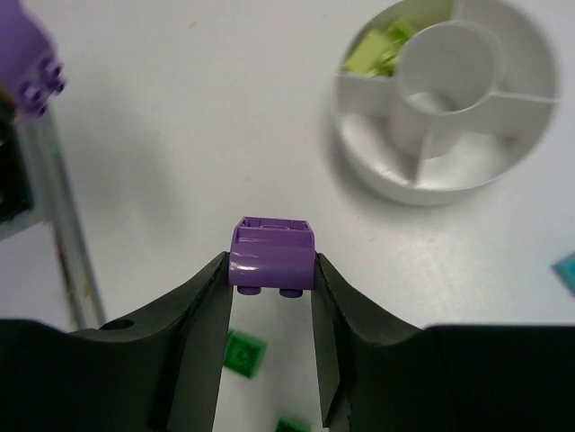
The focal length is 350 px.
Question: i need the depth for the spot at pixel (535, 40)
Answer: ~23.6 cm

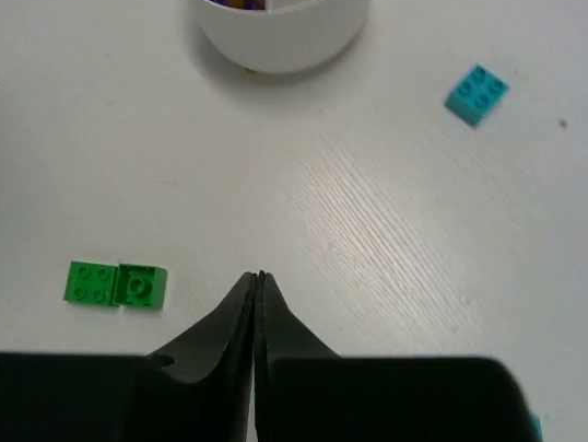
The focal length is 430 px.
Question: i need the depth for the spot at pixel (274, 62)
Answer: ~33.2 cm

